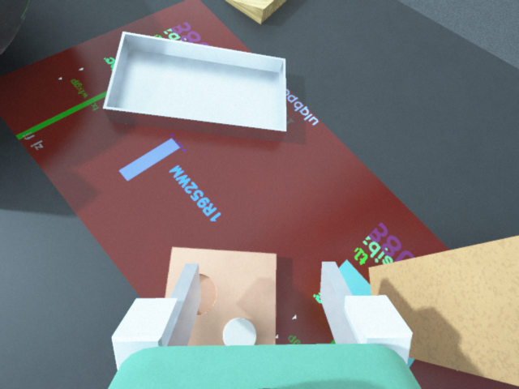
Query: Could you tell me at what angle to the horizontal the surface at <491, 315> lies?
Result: 90°
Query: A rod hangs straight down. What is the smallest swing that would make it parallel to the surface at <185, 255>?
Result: 90°
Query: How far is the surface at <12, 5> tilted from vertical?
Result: 8°
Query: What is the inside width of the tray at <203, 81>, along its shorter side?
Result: 7.4cm
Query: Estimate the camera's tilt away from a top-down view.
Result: 23°
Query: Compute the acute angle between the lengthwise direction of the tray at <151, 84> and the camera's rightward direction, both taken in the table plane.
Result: 1°
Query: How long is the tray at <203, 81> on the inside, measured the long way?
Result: 13.8cm
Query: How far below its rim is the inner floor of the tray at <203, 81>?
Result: 1.5cm
